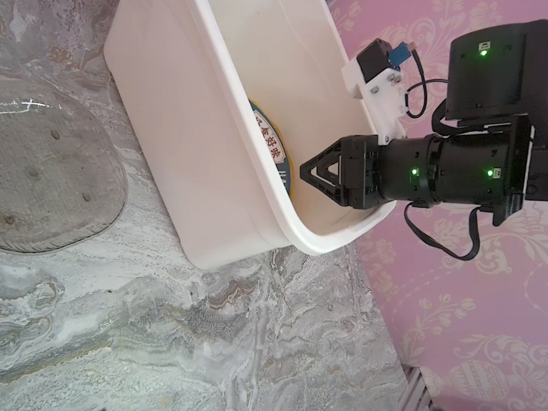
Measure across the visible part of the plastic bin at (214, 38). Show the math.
Physical size ≈ 26.1 cm
Opposite edges: (139, 141), (346, 58)
Size in the image = sqrt((346 - 139)^2 + (141 - 58)^2) = 223 px
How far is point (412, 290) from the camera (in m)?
0.675
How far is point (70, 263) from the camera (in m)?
0.297
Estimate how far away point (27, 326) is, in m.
0.264
